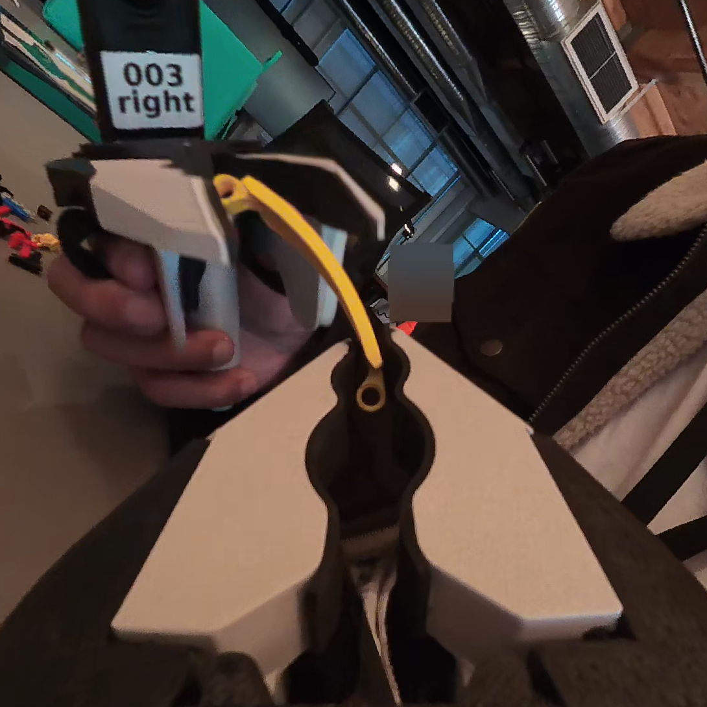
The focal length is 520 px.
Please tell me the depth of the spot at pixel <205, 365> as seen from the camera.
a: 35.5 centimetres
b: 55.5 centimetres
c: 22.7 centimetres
c
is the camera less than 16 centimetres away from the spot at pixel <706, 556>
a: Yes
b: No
b
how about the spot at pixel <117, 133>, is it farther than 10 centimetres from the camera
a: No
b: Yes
b
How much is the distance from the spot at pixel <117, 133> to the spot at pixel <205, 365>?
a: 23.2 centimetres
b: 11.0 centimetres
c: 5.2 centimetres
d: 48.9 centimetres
b
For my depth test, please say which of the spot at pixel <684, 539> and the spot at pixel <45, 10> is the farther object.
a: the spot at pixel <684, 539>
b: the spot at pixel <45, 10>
b
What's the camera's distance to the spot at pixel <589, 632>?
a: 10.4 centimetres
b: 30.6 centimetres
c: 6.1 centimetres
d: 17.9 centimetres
c
